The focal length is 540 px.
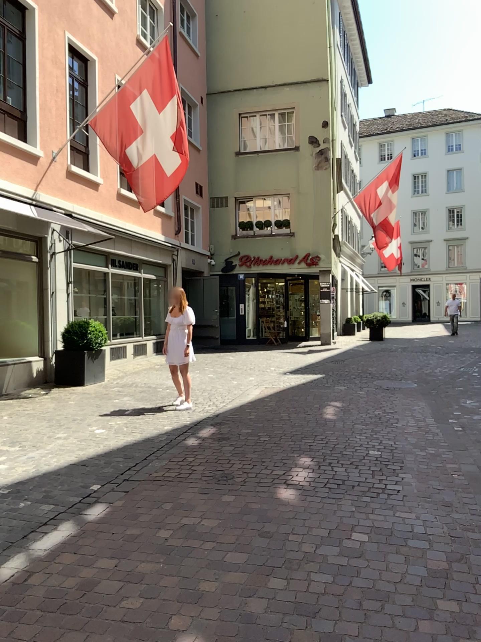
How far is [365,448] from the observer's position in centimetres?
491

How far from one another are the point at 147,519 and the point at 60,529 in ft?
1.80

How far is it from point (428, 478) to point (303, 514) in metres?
1.27

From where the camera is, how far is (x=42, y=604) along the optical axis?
251 cm

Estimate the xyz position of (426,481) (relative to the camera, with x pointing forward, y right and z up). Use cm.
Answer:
(415, 143, -125)

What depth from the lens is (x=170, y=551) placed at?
303 cm

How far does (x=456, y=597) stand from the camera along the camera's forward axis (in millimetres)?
2557

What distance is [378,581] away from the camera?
106 inches

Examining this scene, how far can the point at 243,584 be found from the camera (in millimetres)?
2656

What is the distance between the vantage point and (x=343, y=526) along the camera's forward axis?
3.32 m

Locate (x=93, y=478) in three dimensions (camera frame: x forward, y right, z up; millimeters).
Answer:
(4406, -1221, -1311)

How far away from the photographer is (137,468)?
4.62m

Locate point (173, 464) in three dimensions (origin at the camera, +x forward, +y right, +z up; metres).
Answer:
(4.68, -0.60, -1.26)

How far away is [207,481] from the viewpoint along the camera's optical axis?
4.18 meters
